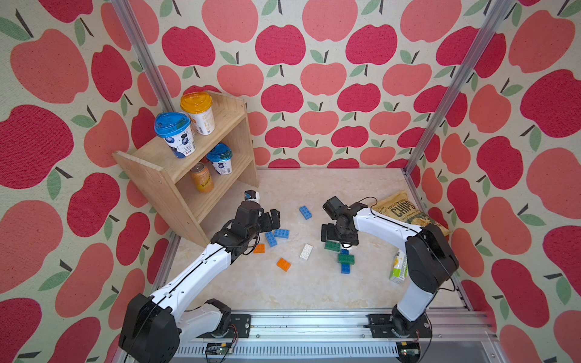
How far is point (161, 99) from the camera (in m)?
0.926
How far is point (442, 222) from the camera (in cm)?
96.4
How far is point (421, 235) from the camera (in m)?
0.520
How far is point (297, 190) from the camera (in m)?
1.157
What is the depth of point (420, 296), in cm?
55.8
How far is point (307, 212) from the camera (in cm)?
103.5
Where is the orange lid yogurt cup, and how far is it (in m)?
(198, 103), 0.663 m
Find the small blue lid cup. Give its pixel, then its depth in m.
(220, 155), 0.851 m
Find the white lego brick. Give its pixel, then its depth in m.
(305, 254), 0.904 m
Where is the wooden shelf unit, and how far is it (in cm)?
(192, 192), 85.8 cm
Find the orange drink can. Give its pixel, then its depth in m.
(202, 178), 0.799 m
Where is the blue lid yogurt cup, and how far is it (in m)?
(176, 127), 0.597 m
